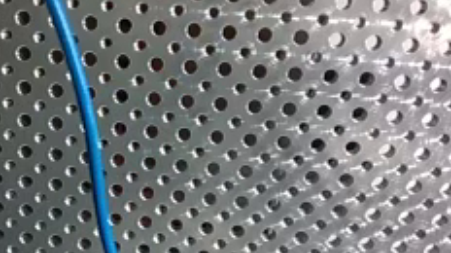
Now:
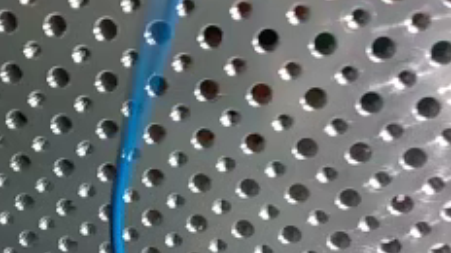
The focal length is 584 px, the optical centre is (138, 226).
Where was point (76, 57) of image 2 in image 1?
out of view
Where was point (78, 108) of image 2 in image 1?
out of view
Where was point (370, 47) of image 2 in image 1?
out of view
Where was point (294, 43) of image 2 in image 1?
out of view
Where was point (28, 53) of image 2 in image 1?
out of view
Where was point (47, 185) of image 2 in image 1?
out of view
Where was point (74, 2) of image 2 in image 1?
out of view
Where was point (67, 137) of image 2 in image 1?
out of view
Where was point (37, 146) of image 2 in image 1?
out of view
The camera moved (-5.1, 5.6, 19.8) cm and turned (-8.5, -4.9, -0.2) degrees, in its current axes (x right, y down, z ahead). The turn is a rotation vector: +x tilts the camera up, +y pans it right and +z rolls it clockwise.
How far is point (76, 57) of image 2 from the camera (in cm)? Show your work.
In image 1: out of view, so can't triangulate
Estimated depth: about 23.2 cm
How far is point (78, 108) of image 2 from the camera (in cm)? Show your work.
In image 1: out of view, so can't triangulate
Estimated depth: about 24.3 cm
